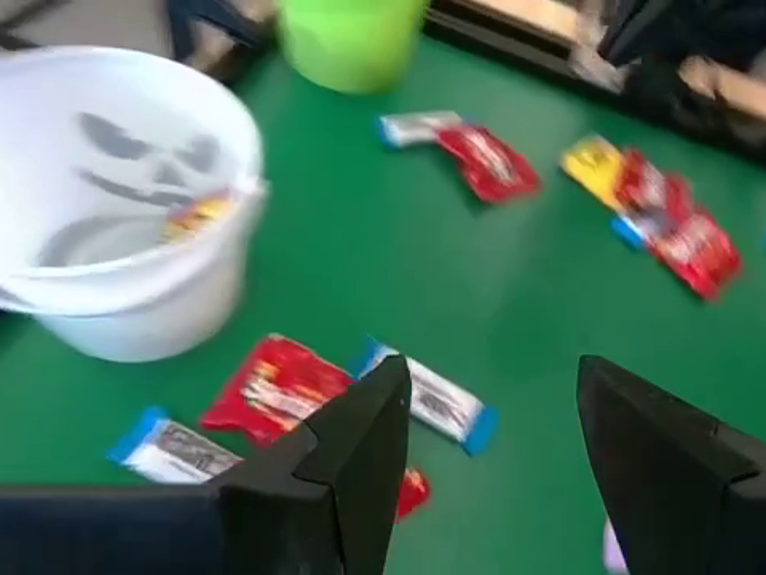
**The red packet at [501, 176]: how far in front of the fingers, along the direction the hand points?**
14 in.

**Which way, up or down in its own camera frame, should the end effector shift to point directly at the white bucket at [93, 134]?**
Up.

**Estimate how much forward motion is left before the fingertips draw level with the white bucket.**
8 in.

